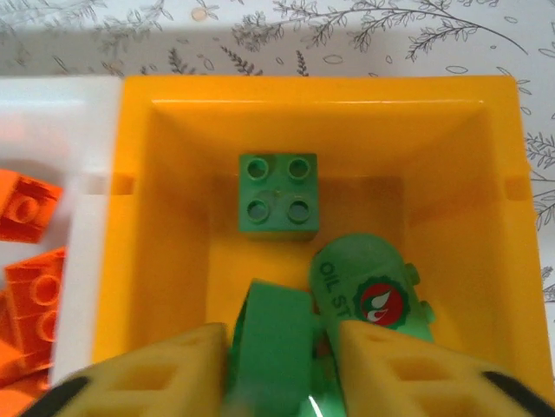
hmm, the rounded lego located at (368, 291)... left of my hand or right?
I'd say right.
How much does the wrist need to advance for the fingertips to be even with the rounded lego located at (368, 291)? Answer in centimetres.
Close to 3.6 centimetres.
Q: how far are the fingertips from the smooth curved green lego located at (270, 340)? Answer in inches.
About 0.6 inches straight-line.
